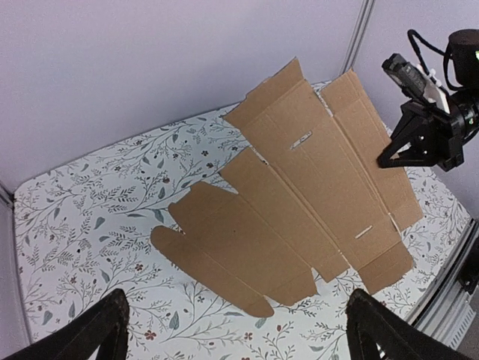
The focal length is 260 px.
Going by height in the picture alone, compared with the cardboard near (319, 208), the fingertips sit lower.
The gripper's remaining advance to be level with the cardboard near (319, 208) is 7.5 inches.
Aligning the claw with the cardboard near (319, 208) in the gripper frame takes 3.9 inches to the right and 2.9 inches down.
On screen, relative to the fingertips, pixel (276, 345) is lower.
